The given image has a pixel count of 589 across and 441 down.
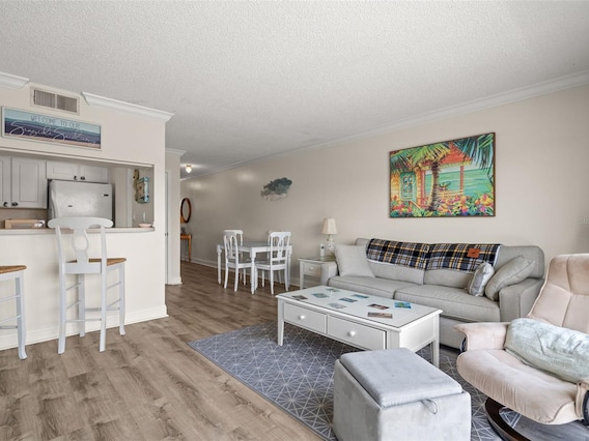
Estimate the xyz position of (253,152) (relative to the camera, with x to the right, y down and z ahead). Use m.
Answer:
(-0.76, -1.24, 5.77)

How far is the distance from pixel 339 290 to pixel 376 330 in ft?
3.22

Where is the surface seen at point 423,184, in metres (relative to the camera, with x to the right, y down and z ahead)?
(1.56, -0.43, 3.88)

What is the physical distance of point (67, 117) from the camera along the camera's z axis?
2977mm

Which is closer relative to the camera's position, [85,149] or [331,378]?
[331,378]

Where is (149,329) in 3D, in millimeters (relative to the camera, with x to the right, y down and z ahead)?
(-1476, 1114, 3166)

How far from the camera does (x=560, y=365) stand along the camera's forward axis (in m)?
1.60

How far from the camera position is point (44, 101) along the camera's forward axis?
285 cm

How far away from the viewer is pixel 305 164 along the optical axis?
5.38 meters

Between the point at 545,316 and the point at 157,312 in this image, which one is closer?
the point at 545,316

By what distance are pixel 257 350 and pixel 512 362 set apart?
1.80 meters

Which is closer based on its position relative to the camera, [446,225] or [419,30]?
[419,30]

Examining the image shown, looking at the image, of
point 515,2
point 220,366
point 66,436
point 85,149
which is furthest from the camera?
point 85,149

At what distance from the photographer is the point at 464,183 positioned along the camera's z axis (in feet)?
11.6

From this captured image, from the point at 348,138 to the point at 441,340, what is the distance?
2.95 metres

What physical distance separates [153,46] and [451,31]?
205 centimetres

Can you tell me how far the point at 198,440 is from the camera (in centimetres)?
159

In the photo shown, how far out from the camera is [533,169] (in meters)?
3.11

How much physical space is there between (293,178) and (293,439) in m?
4.38

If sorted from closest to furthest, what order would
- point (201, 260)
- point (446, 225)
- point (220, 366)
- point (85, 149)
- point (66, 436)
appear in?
point (66, 436) → point (220, 366) → point (85, 149) → point (446, 225) → point (201, 260)

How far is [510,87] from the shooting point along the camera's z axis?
9.99 ft

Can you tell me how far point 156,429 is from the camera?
166 cm

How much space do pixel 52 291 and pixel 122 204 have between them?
80.3 inches
